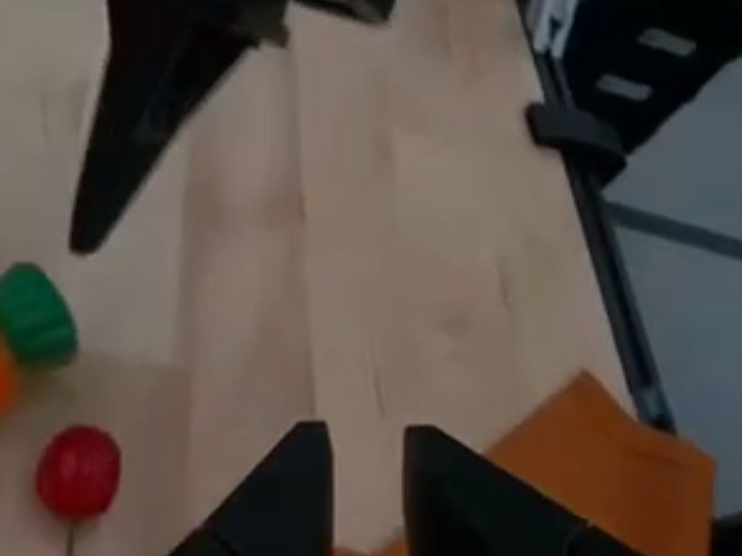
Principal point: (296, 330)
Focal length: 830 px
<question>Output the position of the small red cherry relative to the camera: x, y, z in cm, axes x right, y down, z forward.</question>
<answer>(-6.1, 4.0, 23.3)</answer>
